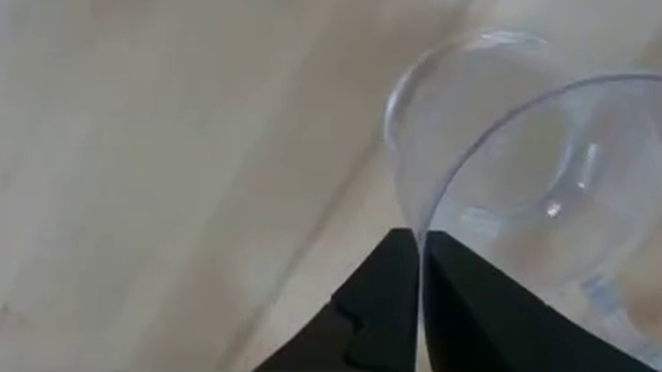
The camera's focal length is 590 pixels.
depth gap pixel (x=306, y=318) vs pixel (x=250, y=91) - 3.2 centimetres
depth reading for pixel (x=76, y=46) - 17.1 centimetres
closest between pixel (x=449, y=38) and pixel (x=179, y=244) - Pixel (x=449, y=38)
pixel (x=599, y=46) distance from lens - 17.0 centimetres
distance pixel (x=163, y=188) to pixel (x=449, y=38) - 10.0 centimetres
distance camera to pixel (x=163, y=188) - 18.8 centimetres
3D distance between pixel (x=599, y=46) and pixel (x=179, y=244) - 14.6 centimetres
